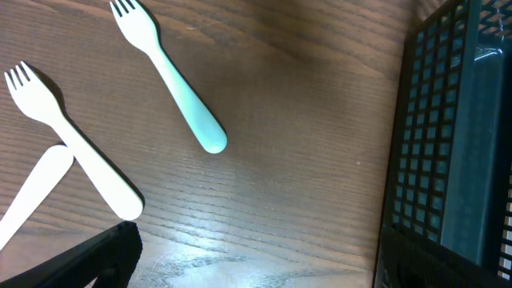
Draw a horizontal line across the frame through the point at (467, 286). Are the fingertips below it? No.
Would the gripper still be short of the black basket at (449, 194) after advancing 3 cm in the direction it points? Yes.
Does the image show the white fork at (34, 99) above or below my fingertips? Above.
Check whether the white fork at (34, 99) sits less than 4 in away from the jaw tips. No.
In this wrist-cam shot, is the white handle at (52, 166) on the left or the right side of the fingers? Left.
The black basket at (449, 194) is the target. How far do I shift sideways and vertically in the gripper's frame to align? Right by 12.0 cm and down by 2.7 cm.
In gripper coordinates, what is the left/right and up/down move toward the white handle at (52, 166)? Left by 17.0 cm and down by 3.8 cm.
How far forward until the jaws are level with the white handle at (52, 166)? Roughly 11.2 cm.
